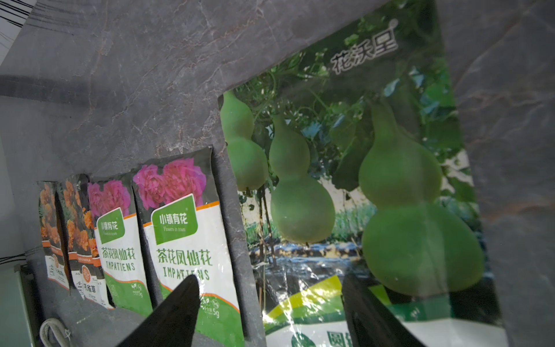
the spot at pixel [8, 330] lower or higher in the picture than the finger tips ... lower
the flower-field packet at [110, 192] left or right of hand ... left
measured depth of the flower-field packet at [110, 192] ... 0.22 metres
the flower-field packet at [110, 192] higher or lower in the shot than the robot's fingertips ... higher
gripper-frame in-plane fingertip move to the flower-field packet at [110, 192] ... 0.18 metres to the left / 0.03 metres down
